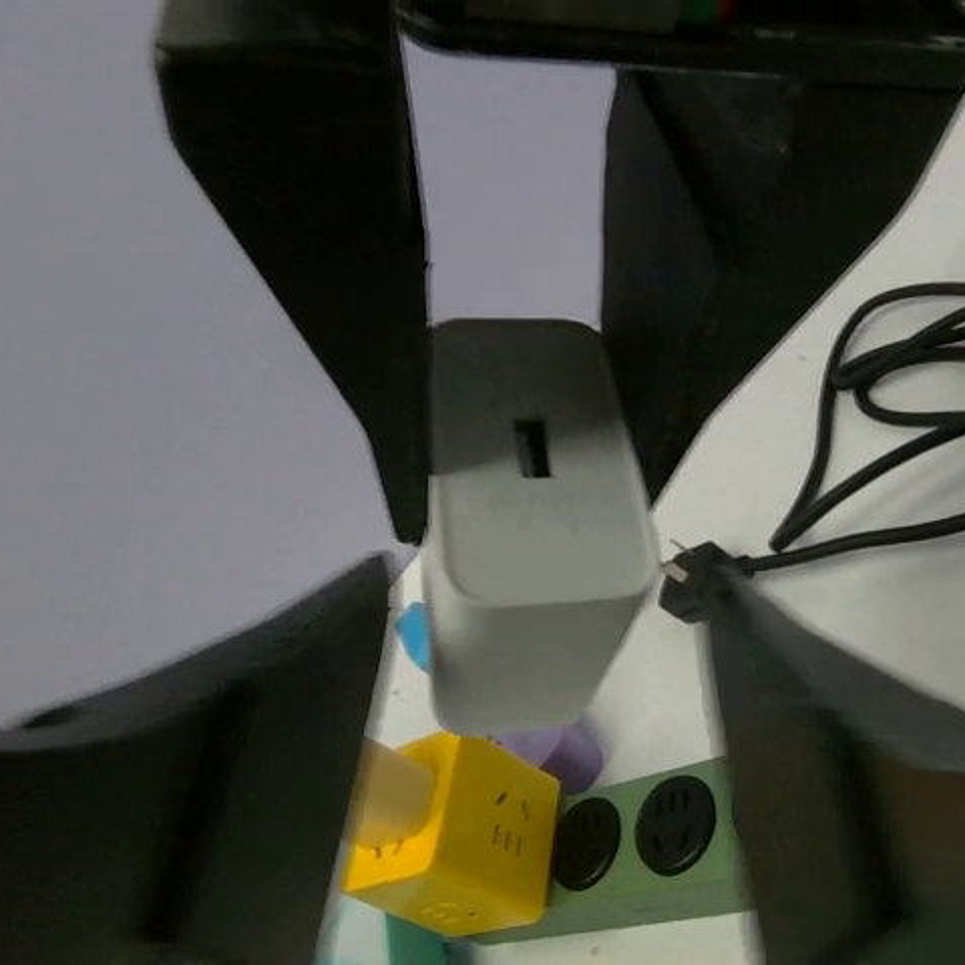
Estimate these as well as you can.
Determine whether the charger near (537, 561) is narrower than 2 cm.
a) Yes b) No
b) No
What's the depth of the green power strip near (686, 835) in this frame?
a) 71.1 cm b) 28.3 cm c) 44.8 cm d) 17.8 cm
b) 28.3 cm
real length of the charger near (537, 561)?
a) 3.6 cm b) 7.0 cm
b) 7.0 cm
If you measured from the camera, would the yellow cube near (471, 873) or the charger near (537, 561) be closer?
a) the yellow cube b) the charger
b) the charger
